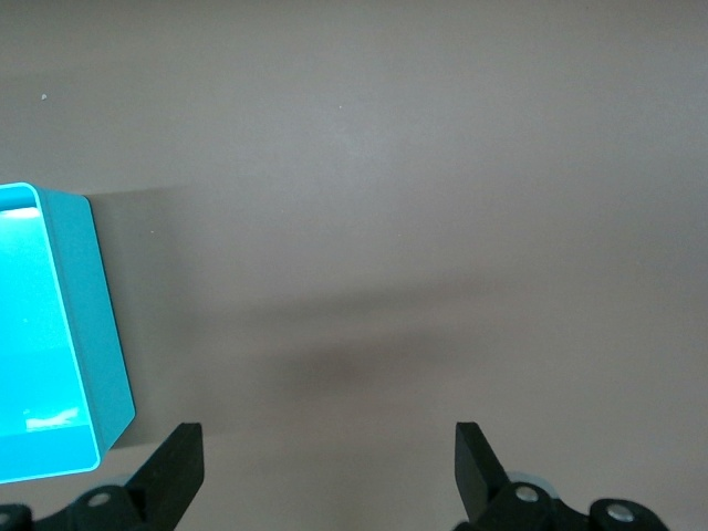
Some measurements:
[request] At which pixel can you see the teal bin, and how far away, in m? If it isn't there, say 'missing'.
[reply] (93, 321), 0.505 m
